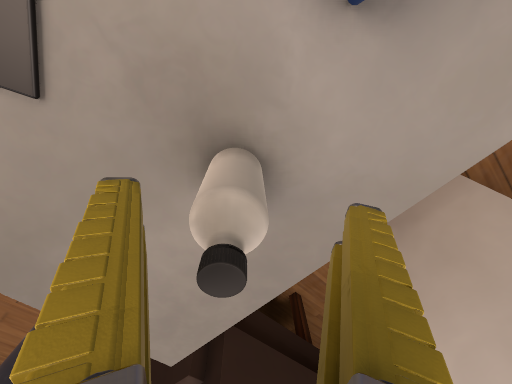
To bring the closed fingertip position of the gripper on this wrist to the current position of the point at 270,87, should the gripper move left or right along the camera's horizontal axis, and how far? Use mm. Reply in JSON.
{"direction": "right", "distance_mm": 23}

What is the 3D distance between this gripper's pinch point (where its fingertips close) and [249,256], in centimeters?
24.2

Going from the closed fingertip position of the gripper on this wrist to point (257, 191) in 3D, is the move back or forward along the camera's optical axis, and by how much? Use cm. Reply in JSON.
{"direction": "forward", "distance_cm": 5.4}

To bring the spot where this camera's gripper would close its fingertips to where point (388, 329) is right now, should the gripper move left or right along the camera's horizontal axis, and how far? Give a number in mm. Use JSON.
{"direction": "right", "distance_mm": 46}

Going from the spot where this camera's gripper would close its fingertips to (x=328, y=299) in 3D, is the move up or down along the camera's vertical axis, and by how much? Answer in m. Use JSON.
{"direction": "down", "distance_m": 0.037}

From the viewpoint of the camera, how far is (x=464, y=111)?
275 mm

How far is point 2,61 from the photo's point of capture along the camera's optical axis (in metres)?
0.231

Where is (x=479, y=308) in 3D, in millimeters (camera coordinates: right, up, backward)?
(735, -383, -746)

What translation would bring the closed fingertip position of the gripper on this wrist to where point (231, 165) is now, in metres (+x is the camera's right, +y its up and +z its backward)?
(-0.018, 0.044, -0.081)

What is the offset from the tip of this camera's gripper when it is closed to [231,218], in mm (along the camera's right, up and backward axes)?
(-11, -2, -24)

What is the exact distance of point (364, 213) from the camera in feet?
0.421

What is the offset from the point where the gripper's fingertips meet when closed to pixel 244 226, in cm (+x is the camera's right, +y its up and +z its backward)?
(-0.2, -0.8, -2.6)

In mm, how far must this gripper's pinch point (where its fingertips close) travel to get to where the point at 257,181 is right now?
81

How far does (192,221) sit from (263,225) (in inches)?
2.29

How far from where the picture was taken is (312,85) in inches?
10.11

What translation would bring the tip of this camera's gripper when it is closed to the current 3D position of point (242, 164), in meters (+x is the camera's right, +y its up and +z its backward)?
(-0.007, 0.046, -0.089)

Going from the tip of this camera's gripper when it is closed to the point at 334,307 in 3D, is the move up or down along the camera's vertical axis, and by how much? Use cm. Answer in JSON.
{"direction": "down", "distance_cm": 3.7}

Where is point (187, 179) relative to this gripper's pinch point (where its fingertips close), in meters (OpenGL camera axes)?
(-0.085, 0.035, -0.160)

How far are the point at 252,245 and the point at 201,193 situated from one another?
6.0 cm

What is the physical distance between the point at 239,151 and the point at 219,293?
0.168 meters
